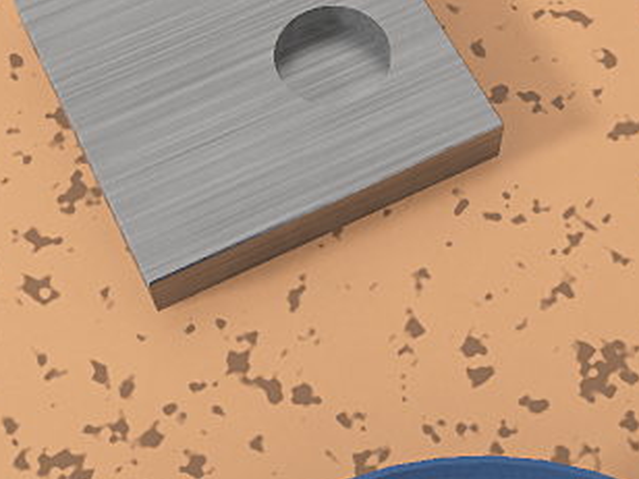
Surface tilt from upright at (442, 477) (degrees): 25
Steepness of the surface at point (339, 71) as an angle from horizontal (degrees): 0
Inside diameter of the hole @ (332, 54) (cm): 2.5
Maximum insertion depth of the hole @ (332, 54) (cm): 0.8
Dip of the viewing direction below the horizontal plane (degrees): 66
